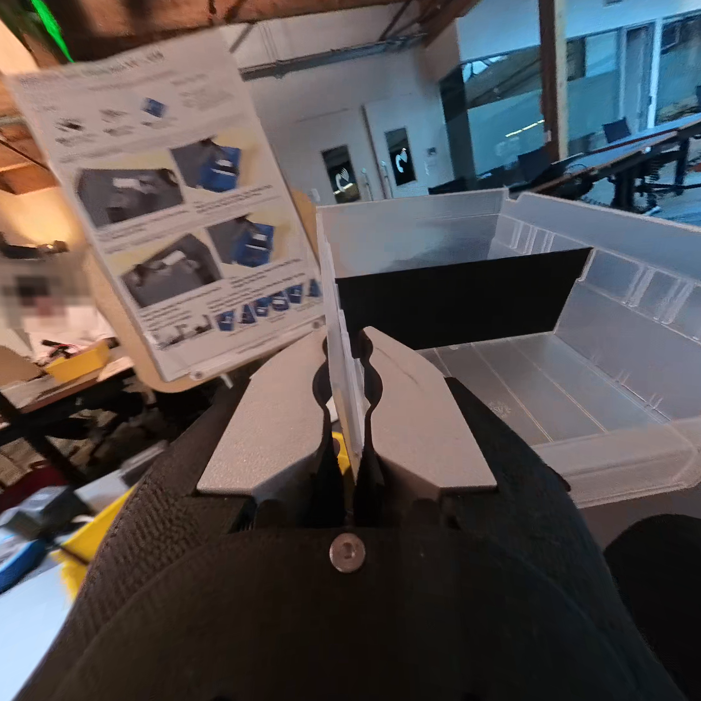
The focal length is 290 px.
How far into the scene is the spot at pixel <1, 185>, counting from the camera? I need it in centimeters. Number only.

453.4

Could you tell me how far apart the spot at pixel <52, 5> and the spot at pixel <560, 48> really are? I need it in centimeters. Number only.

496.0

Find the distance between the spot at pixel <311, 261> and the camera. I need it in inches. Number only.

18.9

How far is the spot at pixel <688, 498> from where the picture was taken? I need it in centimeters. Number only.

24.7

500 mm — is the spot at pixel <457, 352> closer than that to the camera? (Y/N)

Y.

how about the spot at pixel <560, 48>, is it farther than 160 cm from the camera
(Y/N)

Y.

